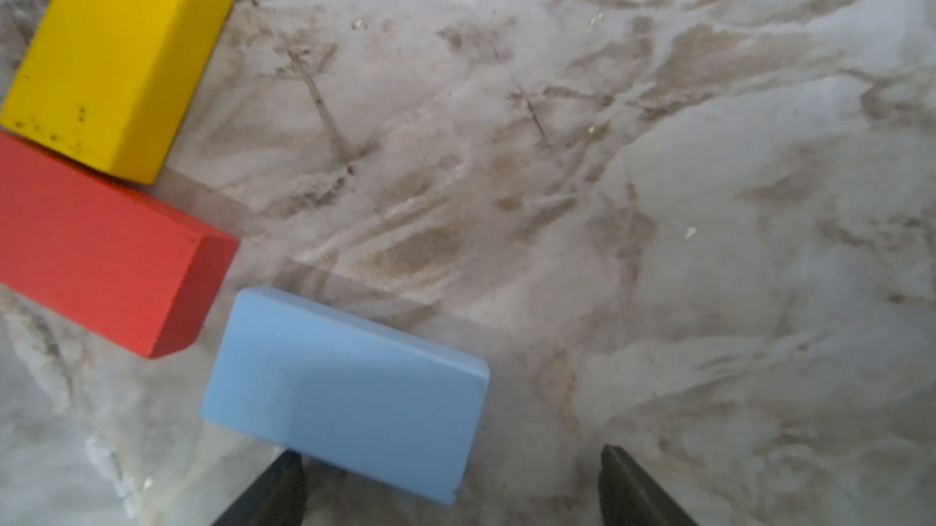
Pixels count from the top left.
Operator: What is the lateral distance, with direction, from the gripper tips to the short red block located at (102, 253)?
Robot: 80 millimeters left
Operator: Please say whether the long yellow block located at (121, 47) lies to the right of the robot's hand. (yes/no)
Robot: No
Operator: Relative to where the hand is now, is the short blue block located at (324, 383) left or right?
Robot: Left
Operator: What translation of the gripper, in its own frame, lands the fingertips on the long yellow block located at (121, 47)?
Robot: 79 millimeters left, 88 millimeters up, 36 millimeters forward
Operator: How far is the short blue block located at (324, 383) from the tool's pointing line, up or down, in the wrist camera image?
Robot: 26 millimeters up
